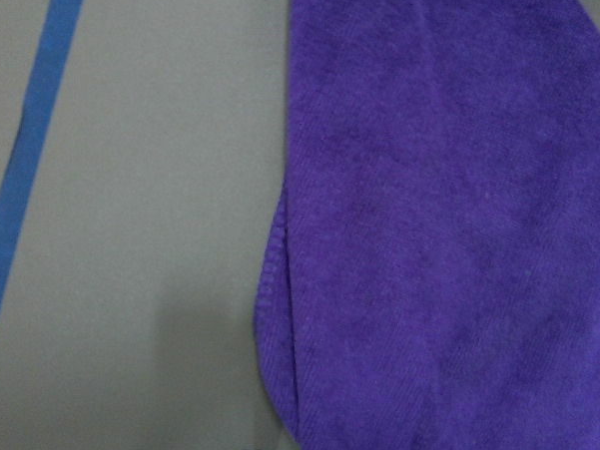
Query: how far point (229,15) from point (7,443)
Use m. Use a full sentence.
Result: Point (229,15) and point (7,443) are 0.163m apart.
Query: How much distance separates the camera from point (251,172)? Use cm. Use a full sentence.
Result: The distance from the camera to point (251,172) is 15.5cm.
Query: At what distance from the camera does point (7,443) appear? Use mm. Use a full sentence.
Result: Looking through the camera, point (7,443) is about 157mm away.
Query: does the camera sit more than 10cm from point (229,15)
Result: Yes.
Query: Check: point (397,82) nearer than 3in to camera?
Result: No.
